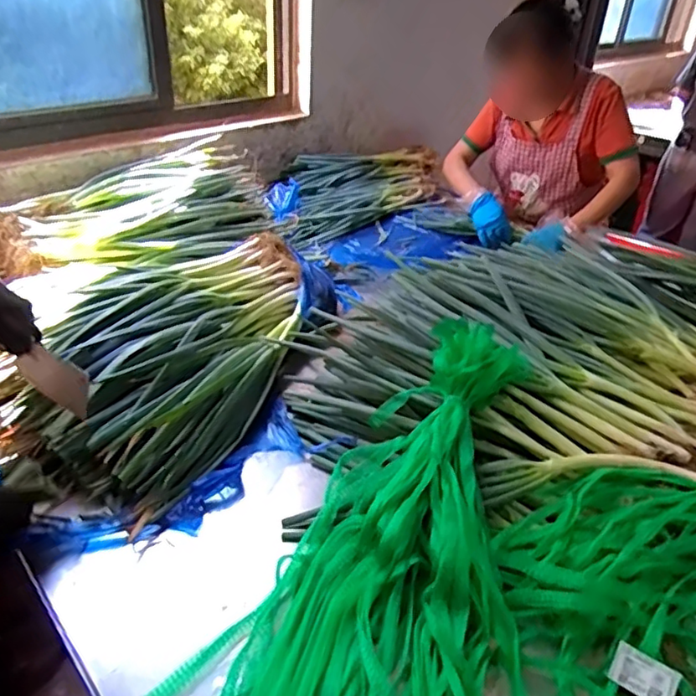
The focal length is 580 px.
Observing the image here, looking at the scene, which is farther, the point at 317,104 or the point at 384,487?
the point at 317,104

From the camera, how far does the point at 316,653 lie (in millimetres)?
640

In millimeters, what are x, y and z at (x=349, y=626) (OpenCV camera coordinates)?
(1, 312, 663)

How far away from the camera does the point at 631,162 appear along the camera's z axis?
1559mm

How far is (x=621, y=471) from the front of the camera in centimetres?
78.8

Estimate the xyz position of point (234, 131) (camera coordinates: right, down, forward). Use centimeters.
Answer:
(-34.8, -66.0, 174.4)

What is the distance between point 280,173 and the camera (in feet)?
6.34

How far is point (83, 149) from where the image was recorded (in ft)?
4.93

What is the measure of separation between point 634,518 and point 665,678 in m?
0.17

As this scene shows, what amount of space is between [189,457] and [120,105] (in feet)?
3.89

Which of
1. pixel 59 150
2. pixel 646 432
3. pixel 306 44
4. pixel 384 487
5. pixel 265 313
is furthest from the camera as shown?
pixel 306 44

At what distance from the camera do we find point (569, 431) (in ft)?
2.90

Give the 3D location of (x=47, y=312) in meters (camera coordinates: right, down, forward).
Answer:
(-0.481, -0.056, 0.909)

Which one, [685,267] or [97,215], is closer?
[685,267]

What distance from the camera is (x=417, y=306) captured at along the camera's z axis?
114.6cm

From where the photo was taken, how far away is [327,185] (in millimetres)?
1881

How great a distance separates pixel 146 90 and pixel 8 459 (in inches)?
49.16

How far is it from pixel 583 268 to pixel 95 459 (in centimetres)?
98.7

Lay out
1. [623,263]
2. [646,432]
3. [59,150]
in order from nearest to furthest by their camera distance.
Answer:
[646,432]
[623,263]
[59,150]

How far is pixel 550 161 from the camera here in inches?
65.51

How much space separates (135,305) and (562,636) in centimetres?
75.9

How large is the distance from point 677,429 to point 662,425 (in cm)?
2.0

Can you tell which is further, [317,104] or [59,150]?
[317,104]
